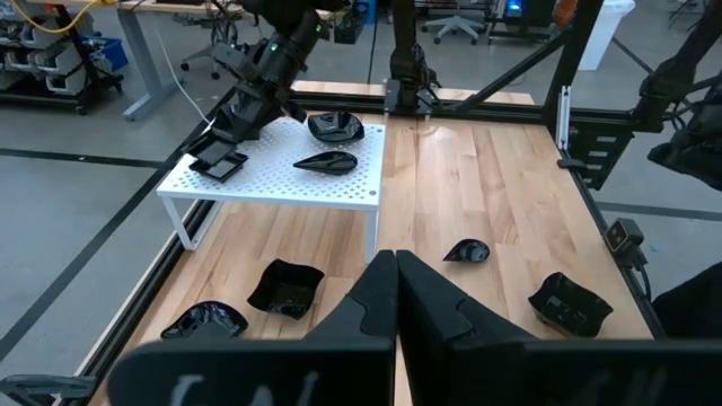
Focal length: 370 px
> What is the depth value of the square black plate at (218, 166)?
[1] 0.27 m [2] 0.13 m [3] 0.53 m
3
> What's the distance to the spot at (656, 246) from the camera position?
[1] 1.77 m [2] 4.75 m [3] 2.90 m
1
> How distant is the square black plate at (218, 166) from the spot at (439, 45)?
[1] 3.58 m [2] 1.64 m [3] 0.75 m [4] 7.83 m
1
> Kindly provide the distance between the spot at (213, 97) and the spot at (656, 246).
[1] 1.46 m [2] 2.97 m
2
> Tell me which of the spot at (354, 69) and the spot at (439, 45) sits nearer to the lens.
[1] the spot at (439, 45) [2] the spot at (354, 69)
2
